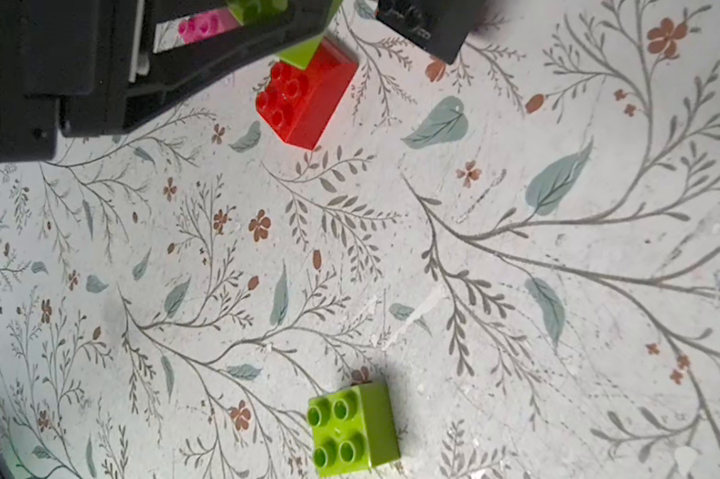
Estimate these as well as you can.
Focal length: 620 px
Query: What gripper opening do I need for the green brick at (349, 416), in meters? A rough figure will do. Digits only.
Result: 0.04
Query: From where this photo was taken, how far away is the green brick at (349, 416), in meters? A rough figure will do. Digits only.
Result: 0.26
